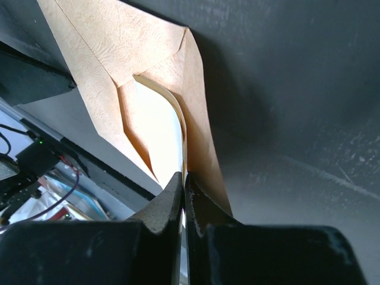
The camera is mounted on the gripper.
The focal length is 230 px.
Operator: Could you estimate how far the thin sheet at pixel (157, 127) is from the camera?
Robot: 16.3 cm
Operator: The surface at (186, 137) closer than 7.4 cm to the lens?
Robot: no
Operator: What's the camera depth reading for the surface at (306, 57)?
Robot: 7.4 cm
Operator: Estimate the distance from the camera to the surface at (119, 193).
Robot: 42.9 cm
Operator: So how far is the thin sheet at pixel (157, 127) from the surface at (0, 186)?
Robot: 39.2 cm
